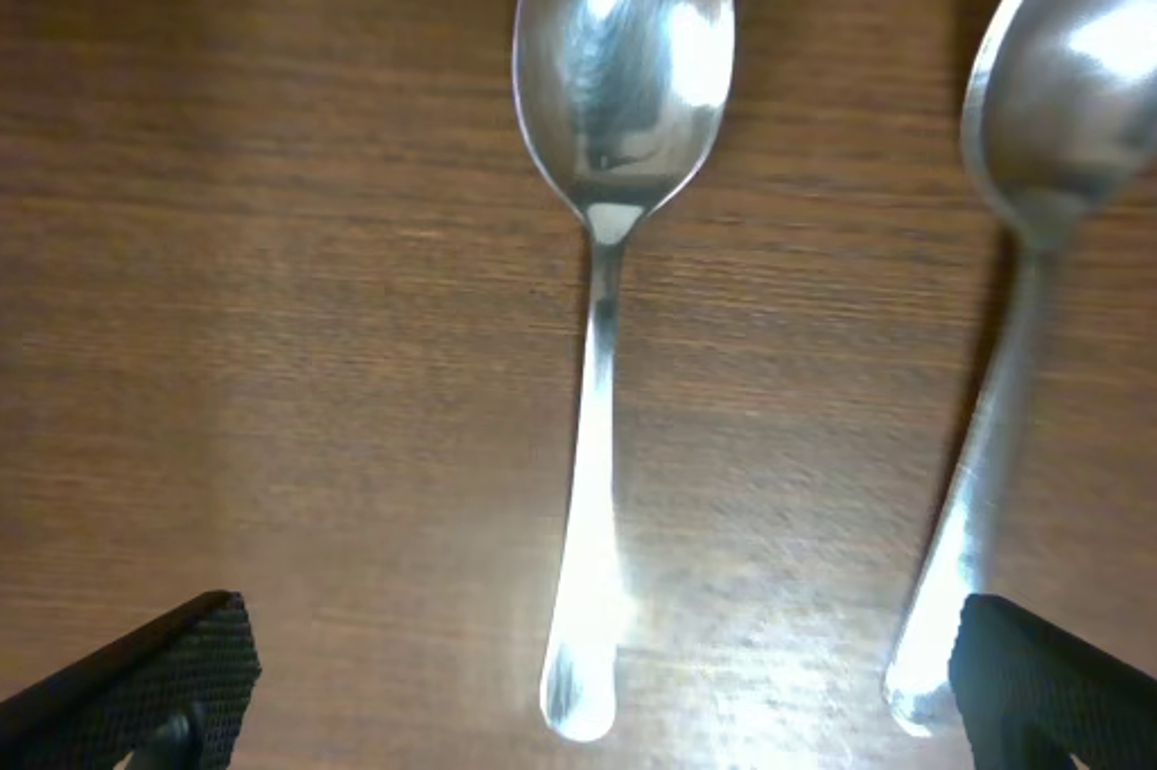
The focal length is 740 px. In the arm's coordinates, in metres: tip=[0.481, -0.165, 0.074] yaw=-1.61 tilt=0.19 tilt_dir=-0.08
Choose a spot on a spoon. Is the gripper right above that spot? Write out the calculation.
Spoon: at (1115, 28)
Where the gripper would land: (593, 435)
Offset right in the picture ≈ 0.091 m
Offset up in the picture ≈ 0.083 m
Picture right, in the arm's axes = (cos(yaw), sin(yaw)) = (cos(-1.61), sin(-1.61)) = (-0.039, -0.999)
Picture up, in the arm's axes = (-sin(yaw), cos(yaw)) = (0.999, -0.039)
Move = offset right * picture right + offset up * picture up = 0.091 * (-0.039, -0.999) + 0.083 * (0.999, -0.039) = (0.079, -0.094) m
Target = tip + move = (0.481, -0.165) + (0.079, -0.094) = (0.560, -0.259) m
Length of the move = sqrt(0.079^2 + (-0.094)^2) = 0.123 m
Lined up (within 0.02 m)? 0.123 >= 0.02, so no
